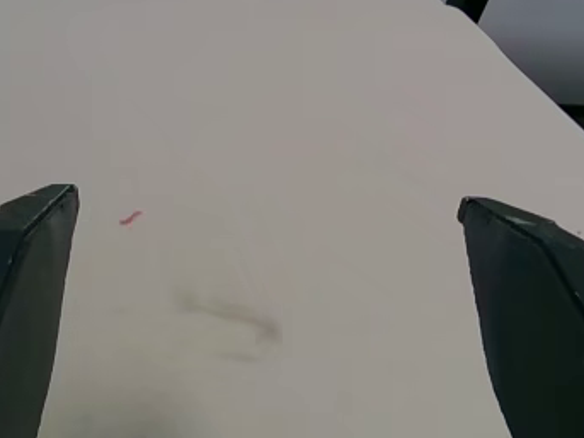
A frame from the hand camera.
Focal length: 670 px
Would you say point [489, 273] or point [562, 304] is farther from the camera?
point [489, 273]

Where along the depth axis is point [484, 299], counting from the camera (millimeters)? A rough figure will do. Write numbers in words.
one hundred twenty-one millimetres

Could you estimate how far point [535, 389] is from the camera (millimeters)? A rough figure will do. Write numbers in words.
one hundred four millimetres

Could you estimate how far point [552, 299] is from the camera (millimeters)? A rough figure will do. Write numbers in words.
ninety-nine millimetres

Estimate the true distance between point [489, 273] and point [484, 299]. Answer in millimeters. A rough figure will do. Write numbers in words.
five millimetres

